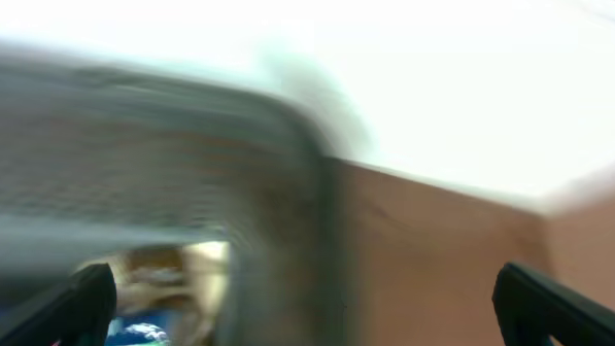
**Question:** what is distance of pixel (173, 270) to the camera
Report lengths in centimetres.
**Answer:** 42.1 cm

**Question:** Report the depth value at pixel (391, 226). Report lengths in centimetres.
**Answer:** 57.1 cm

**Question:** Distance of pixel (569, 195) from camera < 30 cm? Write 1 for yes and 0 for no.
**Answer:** 0

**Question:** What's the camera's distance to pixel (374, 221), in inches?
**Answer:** 22.2 in

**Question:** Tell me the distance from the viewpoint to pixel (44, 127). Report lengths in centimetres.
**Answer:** 43.7 cm

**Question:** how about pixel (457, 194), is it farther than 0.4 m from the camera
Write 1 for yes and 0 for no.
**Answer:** 1

